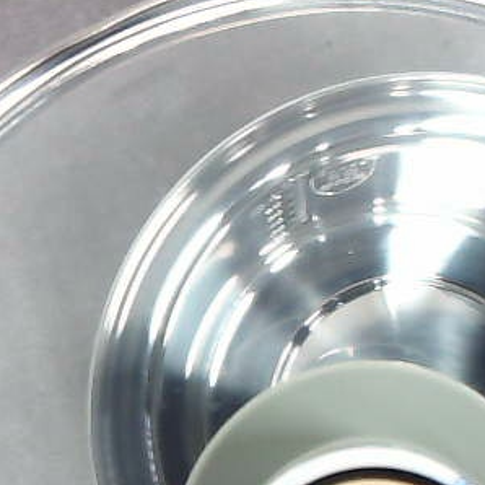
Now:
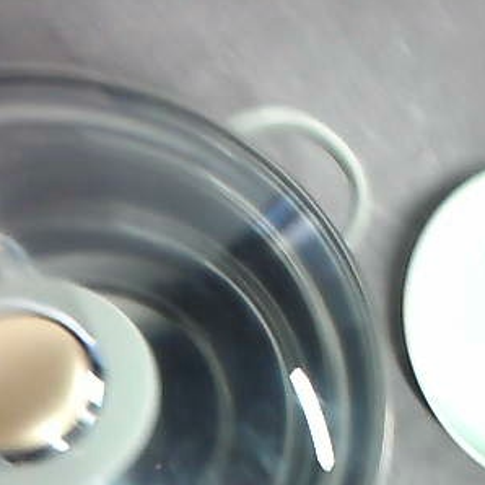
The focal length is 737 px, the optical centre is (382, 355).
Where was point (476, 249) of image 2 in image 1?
out of view
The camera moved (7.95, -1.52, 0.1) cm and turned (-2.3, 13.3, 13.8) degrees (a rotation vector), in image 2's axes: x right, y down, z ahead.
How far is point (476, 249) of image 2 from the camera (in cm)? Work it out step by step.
Match in image 1: out of view, so can't triangulate
Estimated depth ≈ 45.9 cm
